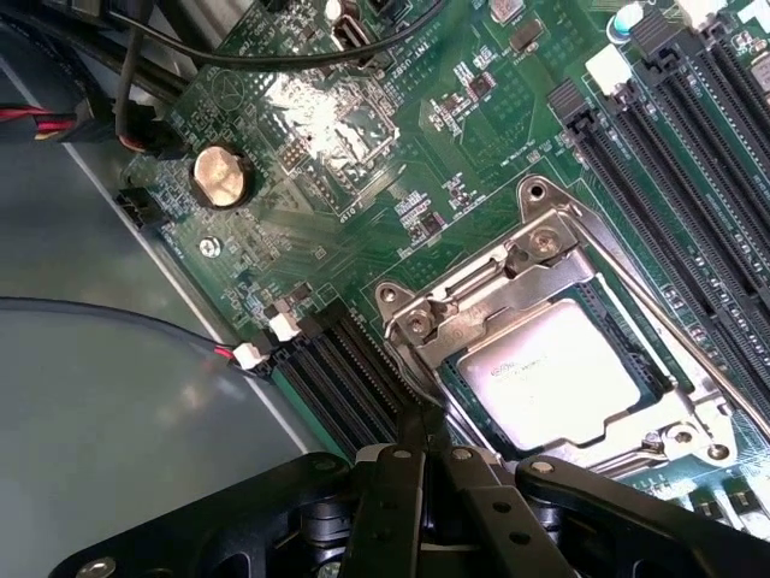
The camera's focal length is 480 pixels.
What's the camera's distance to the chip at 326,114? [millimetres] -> Approx. 147 mm.
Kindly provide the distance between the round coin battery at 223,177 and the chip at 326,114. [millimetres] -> Approx. 42 mm.
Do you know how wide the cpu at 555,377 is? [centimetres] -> Approx. 4.3 cm.
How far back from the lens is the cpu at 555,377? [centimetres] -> Approx. 14.2 cm.
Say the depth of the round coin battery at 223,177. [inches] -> Approx. 6.3 in.
